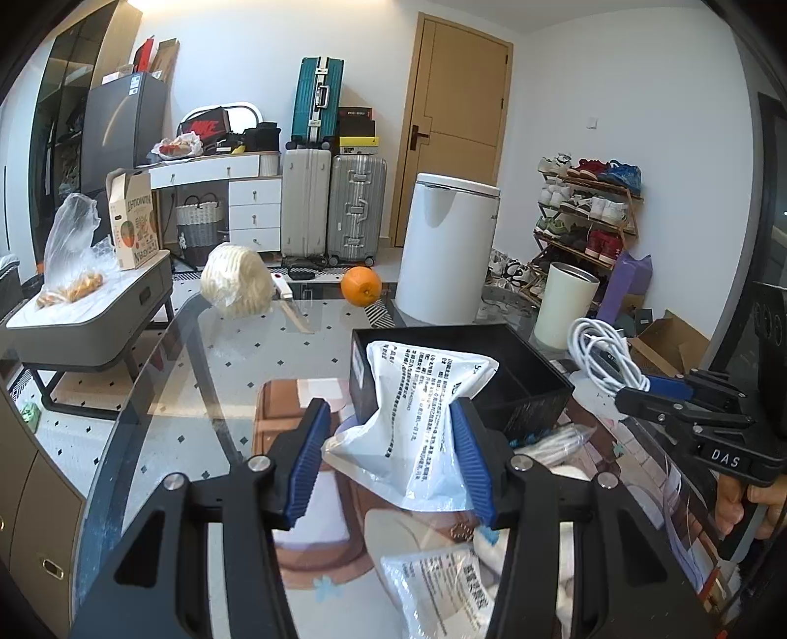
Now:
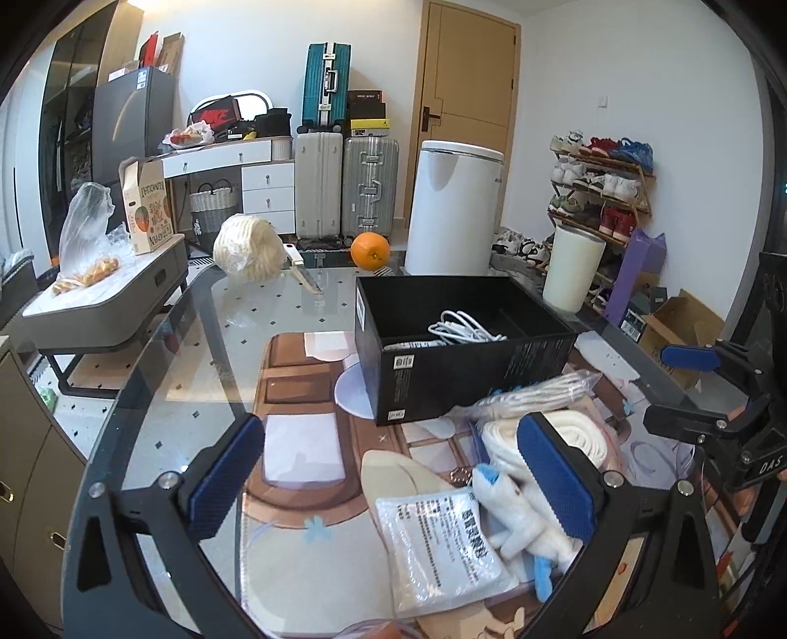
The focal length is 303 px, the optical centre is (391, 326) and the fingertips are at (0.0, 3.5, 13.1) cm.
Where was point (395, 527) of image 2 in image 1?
[401, 584]
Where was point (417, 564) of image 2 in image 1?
[424, 617]
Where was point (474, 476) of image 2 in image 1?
[475, 536]
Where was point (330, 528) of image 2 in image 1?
[339, 587]
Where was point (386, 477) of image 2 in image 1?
[389, 535]
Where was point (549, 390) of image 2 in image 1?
[547, 449]
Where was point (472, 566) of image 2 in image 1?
[474, 615]
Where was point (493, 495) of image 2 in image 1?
[493, 554]
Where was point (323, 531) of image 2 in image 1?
[333, 590]
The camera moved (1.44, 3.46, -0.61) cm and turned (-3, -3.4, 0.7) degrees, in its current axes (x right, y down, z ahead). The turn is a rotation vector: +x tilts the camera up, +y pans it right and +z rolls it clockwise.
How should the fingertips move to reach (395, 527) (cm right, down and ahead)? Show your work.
In image 1: (401, 584)
Lens distortion: too large to triangulate
Estimated depth ≈ 15.6 cm
Right of the camera ≈ 0.2 cm
Down from the camera ≈ 12.3 cm
Offset = (right, down, depth) - fingertips = (0.2, 12.3, 15.6) - (0.0, 3.5, 13.1) = (0.2, 8.8, 2.5) cm
Is that point where the fingertips would close? no
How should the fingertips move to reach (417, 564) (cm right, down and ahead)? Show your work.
In image 1: (424, 617)
Lens distortion: too large to triangulate
Estimated depth ≈ 13.2 cm
Right of the camera ≈ 1.4 cm
Down from the camera ≈ 13.5 cm
Offset = (right, down, depth) - fingertips = (1.4, 13.5, 13.2) - (0.0, 3.5, 13.1) = (1.4, 10.0, 0.1) cm
Is that point where the fingertips would close? no
